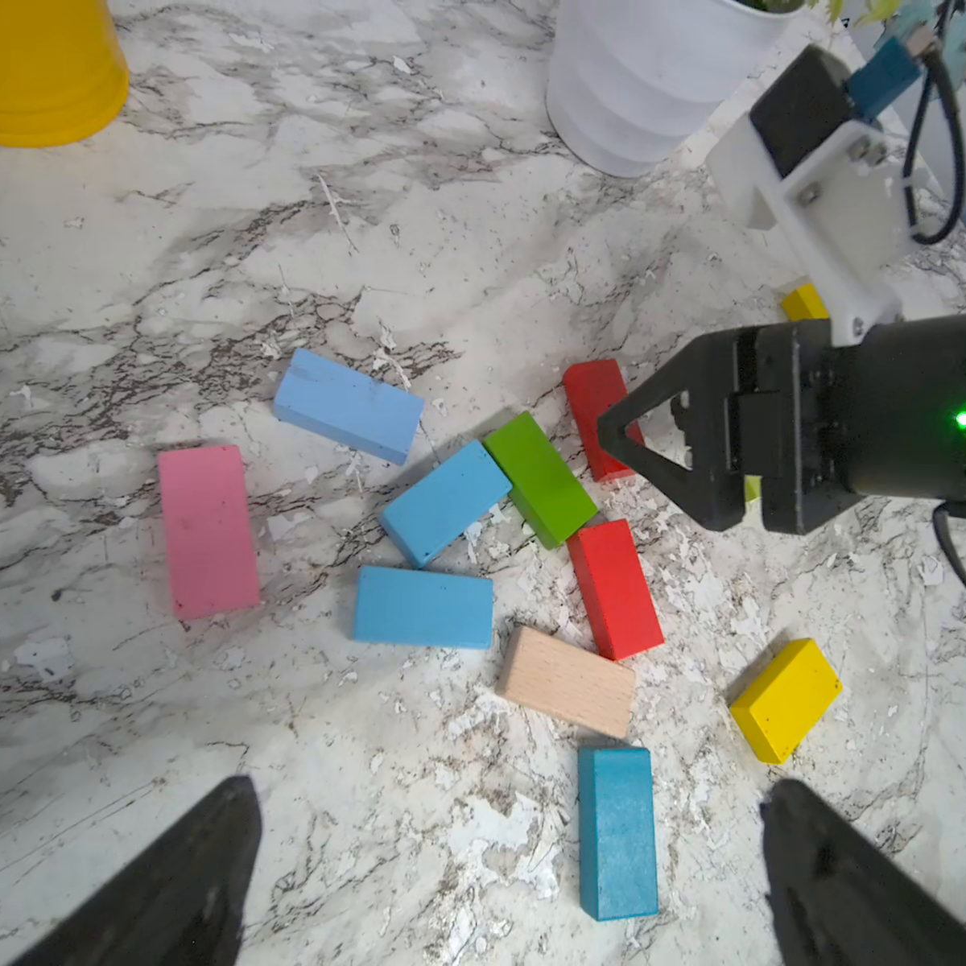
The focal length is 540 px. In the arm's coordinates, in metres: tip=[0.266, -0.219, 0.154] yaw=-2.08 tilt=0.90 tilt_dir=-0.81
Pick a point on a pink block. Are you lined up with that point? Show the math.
Pink block: at (208, 532)
Going straight down, the gripper lands at: (383, 753)
Error right in the picture: about -0.075 m
Error up in the picture: about 0.075 m
Picture right, in the arm's axes = (cos(yaw), sin(yaw)) = (cos(-2.08), sin(-2.08)) = (-0.487, -0.873)
Picture up, in the arm's axes = (-sin(yaw), cos(yaw)) = (0.873, -0.487)
Move = error right * picture right + error up * picture up = -0.075 * (-0.487, -0.873) + 0.075 * (0.873, -0.487) = (0.102, 0.029) m
Goal = tip + move = (0.266, -0.219) + (0.102, 0.029) = (0.368, -0.190) m
Distance to move = sqrt(0.102^2 + 0.029^2) = 0.106 m
Lined up (within 0.02 m)? 0.106 >= 0.02, so no
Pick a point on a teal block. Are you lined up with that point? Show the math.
Teal block: at (617, 831)
Going straight down, the gripper lands at: (383, 753)
Error right in the picture: about 0.098 m
Error up in the picture: about -0.029 m
Picture right, in the arm's axes = (cos(yaw), sin(yaw)) = (cos(-2.08), sin(-2.08)) = (-0.487, -0.873)
Picture up, in the arm's axes = (-sin(yaw), cos(yaw)) = (0.873, -0.487)
Move = error right * picture right + error up * picture up = 0.098 * (-0.487, -0.873) + (-0.029) * (0.873, -0.487) = (-0.073, -0.071) m
Goal = tip + move = (0.266, -0.219) + (-0.073, -0.071) = (0.193, -0.290) m
Distance to move = sqrt((-0.073)^2 + (-0.071)^2) = 0.102 m
Lined up (within 0.02 m)? 0.102 >= 0.02, so no
